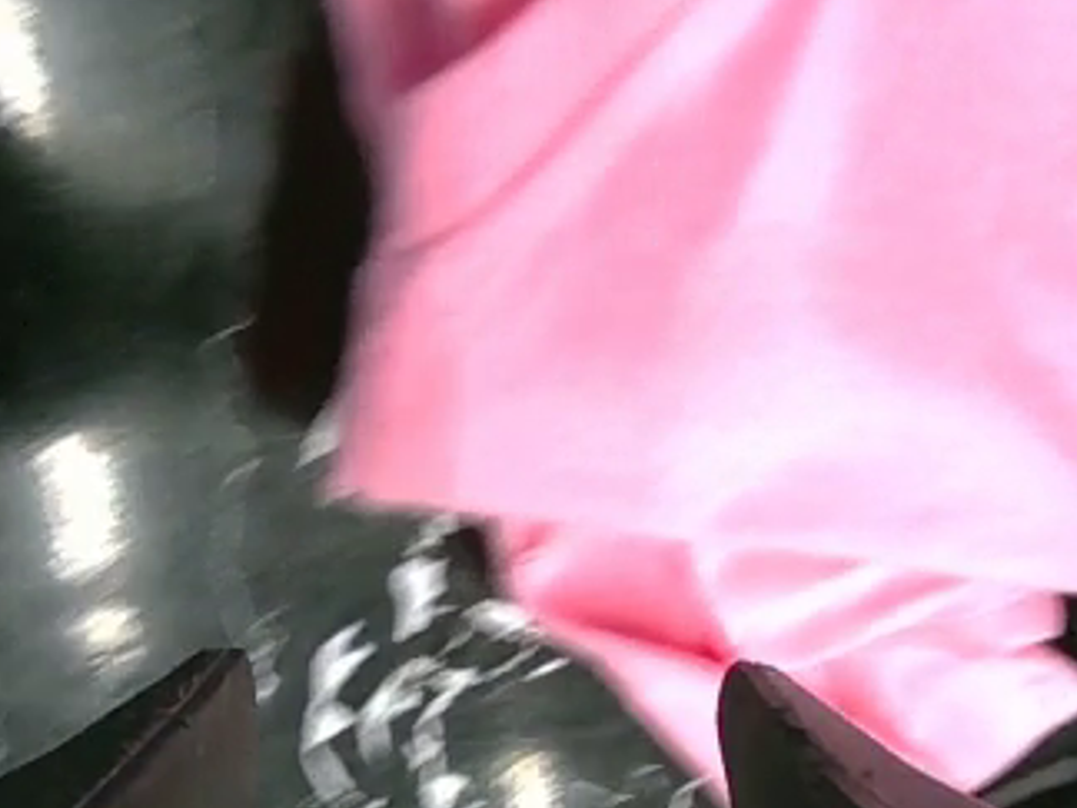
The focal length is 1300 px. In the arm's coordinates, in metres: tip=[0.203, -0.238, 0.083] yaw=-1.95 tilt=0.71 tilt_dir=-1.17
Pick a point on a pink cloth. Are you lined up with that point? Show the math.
Pink cloth: pixel (842, 304)
Where the gripper would land if it went straight down: (252, 493)
Error right in the picture: about 0.084 m
Error up in the picture: about 0.029 m
Picture right, in the arm's axes = (cos(yaw), sin(yaw)) = (cos(-1.95), sin(-1.95)) = (-0.370, -0.929)
Picture up, in the arm's axes = (-sin(yaw), cos(yaw)) = (0.929, -0.370)
Move = error right * picture right + error up * picture up = 0.084 * (-0.370, -0.929) + 0.029 * (0.929, -0.370) = (-0.004, -0.089) m
New position = tip + move = (0.203, -0.238) + (-0.004, -0.089) = (0.199, -0.327) m
Length of the move = sqrt((-0.004)^2 + (-0.089)^2) = 0.089 m
Lined up (within 0.02 m)? 0.089 >= 0.02, so no
